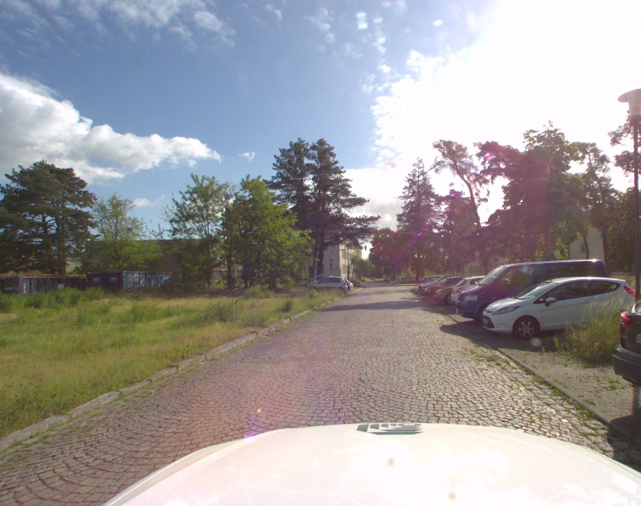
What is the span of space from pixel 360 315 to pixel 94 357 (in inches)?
344

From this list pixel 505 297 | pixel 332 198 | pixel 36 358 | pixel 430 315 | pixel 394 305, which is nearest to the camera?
pixel 36 358

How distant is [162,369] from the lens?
23.0 feet

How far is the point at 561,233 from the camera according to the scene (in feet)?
134

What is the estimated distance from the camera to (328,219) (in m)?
58.6

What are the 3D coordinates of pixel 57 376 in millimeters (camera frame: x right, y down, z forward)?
(-3885, 1870, 6580)

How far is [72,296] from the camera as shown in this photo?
21357 millimetres

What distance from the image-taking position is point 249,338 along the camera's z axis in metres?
10.6

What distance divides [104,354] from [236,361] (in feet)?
9.19

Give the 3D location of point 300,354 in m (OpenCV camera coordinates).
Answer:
(-0.33, 1.99, 7.83)

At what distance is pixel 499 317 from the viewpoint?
30.2 feet

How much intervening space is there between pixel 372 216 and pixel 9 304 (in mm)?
44545

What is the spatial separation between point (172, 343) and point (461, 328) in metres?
7.76

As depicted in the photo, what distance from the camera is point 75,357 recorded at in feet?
26.9

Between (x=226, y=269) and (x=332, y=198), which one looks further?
(x=332, y=198)

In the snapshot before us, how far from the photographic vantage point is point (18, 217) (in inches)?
2317

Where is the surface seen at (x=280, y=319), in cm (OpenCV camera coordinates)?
(-130, 234, 1426)

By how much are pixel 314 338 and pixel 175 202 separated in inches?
1212

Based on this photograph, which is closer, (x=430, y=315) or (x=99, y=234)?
(x=430, y=315)

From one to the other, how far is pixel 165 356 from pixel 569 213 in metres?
45.2

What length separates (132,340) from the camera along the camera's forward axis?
381 inches

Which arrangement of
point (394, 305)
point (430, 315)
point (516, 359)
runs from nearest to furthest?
point (516, 359) → point (430, 315) → point (394, 305)
